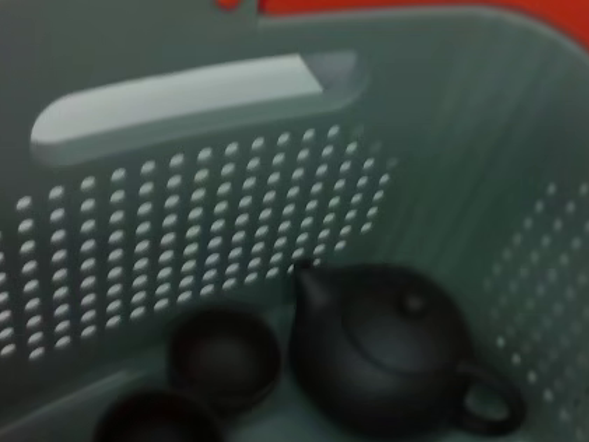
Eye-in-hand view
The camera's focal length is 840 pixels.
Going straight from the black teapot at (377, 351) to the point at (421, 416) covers 3.4 cm.
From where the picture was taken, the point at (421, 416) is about 34.1 cm away.
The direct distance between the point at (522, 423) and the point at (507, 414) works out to 0.9 cm.
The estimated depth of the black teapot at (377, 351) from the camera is 33.4 cm.
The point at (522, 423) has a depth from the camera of 35.5 cm.
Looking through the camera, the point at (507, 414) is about 36.3 cm away.
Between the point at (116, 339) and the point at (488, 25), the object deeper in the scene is the point at (116, 339).
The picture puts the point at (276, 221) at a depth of 34.8 cm.
